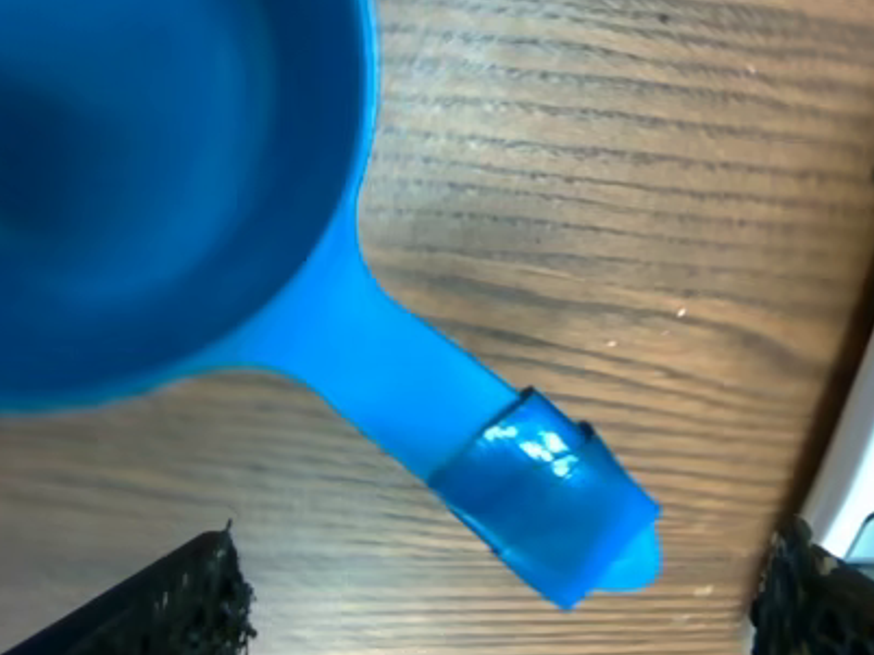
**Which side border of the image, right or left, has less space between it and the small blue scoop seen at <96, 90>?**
Left.

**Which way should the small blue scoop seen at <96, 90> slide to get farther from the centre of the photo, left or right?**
Left.

